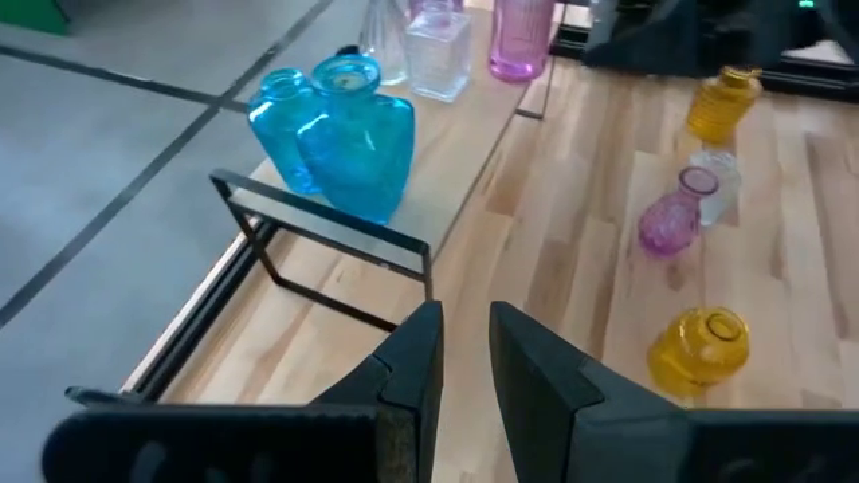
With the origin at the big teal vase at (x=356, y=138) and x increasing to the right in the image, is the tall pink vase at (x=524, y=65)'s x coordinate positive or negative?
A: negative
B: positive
B
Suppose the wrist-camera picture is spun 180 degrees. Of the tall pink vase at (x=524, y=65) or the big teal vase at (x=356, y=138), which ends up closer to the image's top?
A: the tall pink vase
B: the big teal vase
B
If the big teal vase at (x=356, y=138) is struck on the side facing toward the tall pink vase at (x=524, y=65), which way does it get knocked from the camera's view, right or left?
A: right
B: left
B
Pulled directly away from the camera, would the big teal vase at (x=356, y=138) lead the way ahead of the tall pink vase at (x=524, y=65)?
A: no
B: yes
A
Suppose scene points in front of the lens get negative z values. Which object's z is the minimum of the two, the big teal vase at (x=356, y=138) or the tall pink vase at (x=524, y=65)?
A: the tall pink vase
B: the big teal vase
A
